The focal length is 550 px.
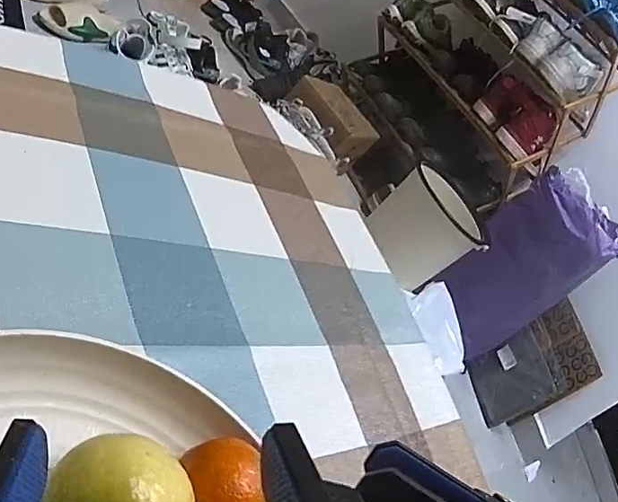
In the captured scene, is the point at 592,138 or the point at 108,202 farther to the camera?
the point at 592,138

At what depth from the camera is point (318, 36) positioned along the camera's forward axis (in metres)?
2.494

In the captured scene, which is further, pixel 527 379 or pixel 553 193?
pixel 527 379

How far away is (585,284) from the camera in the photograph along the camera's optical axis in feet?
5.335

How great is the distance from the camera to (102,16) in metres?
1.516

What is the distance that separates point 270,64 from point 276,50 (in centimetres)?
11.5

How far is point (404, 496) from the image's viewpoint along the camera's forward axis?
0.176m

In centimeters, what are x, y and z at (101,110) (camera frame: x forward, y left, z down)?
(36.0, 14.1, -10.1)

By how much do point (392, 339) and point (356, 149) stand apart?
1.329m

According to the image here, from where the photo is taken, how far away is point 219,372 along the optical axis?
0.940 ft

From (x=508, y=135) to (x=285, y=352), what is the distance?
1.424 metres

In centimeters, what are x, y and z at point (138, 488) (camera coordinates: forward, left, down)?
(14.8, 4.8, 7.1)

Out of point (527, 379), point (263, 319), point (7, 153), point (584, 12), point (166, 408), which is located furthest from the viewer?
point (527, 379)

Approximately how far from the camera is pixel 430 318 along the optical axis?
145.5 centimetres

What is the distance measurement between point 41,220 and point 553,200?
1406 mm

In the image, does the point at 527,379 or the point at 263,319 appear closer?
the point at 263,319

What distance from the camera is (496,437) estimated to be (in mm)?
1623

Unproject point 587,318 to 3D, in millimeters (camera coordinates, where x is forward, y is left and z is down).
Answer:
(1615, -913, 190)

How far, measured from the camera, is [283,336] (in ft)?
1.126

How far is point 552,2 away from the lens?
1.471 metres

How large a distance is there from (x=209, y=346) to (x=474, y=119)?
149.6 centimetres

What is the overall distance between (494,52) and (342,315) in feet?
5.198

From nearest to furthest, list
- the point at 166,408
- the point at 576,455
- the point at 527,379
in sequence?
1. the point at 166,408
2. the point at 527,379
3. the point at 576,455
